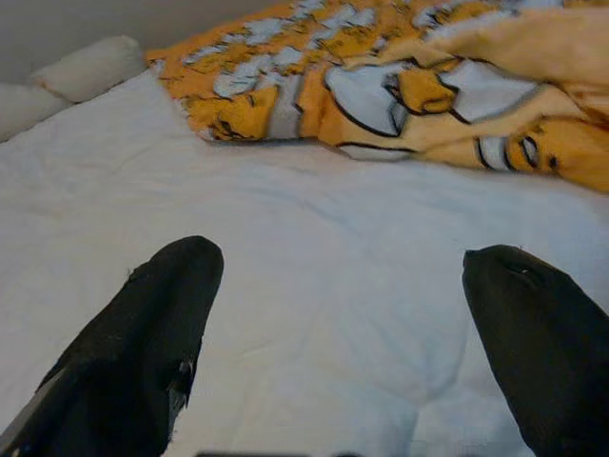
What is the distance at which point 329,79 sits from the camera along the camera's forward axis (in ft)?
1.541

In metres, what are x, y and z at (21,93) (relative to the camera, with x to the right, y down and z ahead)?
(-0.751, -0.355, 1.027)

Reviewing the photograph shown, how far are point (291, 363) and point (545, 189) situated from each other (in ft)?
0.901

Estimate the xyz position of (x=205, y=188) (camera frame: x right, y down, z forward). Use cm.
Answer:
(-13.9, -5.4, 53.3)

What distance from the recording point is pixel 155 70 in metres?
1.010

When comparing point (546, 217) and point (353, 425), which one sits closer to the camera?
point (353, 425)

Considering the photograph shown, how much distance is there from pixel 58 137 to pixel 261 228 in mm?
720

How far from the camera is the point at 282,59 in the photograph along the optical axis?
0.797 metres

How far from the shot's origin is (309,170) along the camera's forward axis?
1.602 feet

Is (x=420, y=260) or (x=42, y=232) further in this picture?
(x=42, y=232)

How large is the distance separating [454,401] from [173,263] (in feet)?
0.886

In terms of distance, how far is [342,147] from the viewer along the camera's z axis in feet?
1.554

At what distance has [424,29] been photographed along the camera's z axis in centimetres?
69.4

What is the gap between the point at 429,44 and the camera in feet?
1.614

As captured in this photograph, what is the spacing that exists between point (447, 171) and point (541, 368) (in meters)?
0.366

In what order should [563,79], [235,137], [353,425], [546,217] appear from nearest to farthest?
[353,425]
[546,217]
[563,79]
[235,137]

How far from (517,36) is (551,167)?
0.166 m

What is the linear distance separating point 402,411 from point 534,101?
324 mm

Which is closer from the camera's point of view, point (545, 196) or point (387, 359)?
point (387, 359)

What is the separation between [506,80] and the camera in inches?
16.56

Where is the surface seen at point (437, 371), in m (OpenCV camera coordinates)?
(0.097, 0.107, 0.291)

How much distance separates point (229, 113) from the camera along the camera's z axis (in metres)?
0.560

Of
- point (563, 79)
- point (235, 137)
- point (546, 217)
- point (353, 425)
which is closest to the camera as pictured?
point (353, 425)
